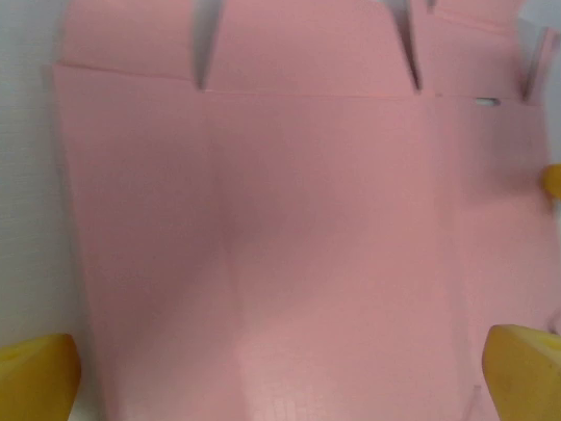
What distance is point (208, 236) from the camera at? Round it.
It's about 12 cm away.
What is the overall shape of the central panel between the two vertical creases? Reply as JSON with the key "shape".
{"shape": "rectangle"}
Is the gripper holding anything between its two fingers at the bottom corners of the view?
No, the fingers are open and nothing is gripped between them.
Could you check which is nearer to the camera, point (366, 185) or the sheet at pixel (299, 213)?
the sheet at pixel (299, 213)
Depth estimate for point (120, 416), please. Round it.
Maybe 10 cm.
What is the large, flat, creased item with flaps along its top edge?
An unfolded cardboard box
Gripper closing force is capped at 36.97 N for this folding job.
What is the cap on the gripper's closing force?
The gripper's closing force is capped at 36.97 N.
